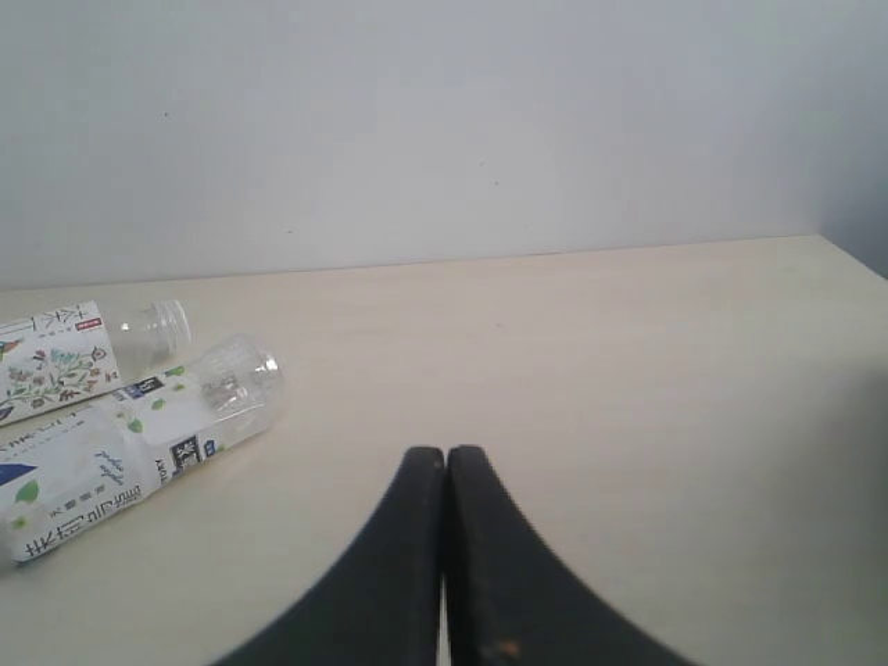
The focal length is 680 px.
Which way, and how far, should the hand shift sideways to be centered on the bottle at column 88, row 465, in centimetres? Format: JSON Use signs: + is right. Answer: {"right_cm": -17.8}
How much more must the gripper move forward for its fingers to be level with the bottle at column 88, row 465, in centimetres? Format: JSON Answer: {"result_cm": 20.3}
